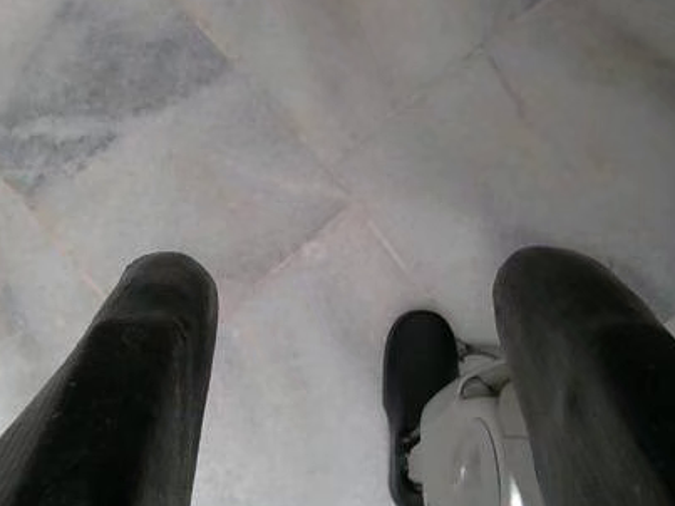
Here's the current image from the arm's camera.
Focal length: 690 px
The camera is separated from the spot at (x=233, y=392) by 66cm.
Relative to the camera, the spot at (x=411, y=67) sits at a depth of 66cm.
In camera coordinates, the spot at (x=49, y=161) has a depth of 66cm.
The camera sees the spot at (x=252, y=2) at a depth of 66cm.
Going straight from the spot at (x=196, y=222) to the spot at (x=664, y=297) covers 45cm.
Between the spot at (x=315, y=49) and the spot at (x=252, y=2), the distance is 8cm.
Along the camera's viewing axis, the spot at (x=315, y=49) is 66cm out.
